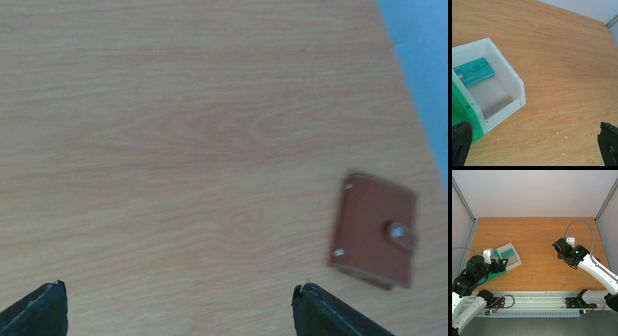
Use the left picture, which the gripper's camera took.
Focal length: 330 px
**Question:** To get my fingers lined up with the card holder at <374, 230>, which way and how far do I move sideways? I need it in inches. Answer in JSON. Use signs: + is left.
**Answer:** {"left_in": -7.9}

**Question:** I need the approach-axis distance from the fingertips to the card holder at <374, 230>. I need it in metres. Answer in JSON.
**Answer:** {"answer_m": 0.213}

